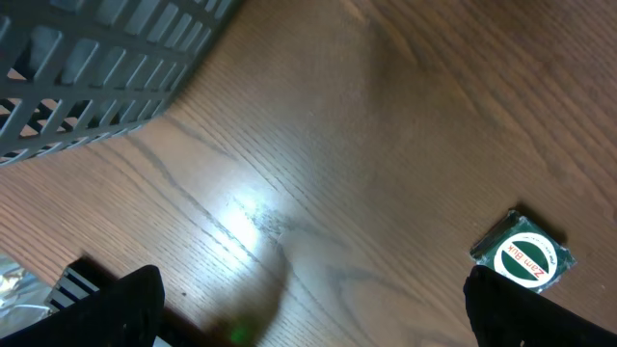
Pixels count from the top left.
> find the forward offset of the green pack seen at (517, 250) from the fingertips along the gripper's axis
Measure in cm.
15.9cm
> Checking alignment with the green pack seen at (517, 250): does the arm go left or right?
right
